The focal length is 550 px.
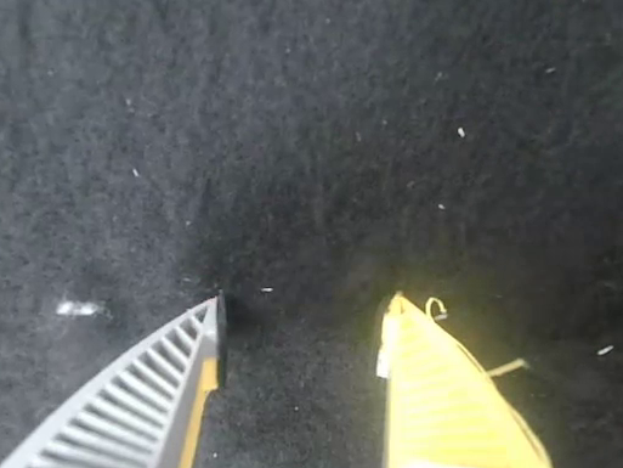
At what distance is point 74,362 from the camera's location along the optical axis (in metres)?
0.13

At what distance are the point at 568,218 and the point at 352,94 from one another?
0.05 meters

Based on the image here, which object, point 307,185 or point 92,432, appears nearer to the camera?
point 92,432

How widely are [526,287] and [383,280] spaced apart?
0.03 meters

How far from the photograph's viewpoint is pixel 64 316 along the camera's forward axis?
12.6cm

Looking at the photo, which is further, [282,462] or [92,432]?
[282,462]

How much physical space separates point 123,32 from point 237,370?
79 mm

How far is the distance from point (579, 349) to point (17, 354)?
0.13 metres

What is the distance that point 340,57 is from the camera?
11.3cm

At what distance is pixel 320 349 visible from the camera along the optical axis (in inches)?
5.11

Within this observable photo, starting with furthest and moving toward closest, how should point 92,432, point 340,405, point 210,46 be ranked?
1. point 340,405
2. point 210,46
3. point 92,432

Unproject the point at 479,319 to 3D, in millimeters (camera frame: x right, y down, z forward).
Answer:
(38, 19, 129)

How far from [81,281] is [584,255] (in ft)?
0.37

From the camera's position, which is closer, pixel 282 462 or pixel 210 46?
pixel 210 46

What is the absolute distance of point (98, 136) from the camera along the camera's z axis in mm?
116

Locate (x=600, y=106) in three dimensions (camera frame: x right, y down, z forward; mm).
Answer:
(59, -26, 117)

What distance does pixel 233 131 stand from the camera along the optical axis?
0.12 metres

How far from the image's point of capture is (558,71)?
0.12 metres

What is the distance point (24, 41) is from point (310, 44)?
2.30 inches

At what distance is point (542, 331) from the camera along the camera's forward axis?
13.0 centimetres

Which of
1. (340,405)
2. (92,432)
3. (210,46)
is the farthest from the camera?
(340,405)

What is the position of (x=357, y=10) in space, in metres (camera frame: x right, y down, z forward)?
(0.009, -0.044, 0.111)

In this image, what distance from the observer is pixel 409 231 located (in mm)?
123
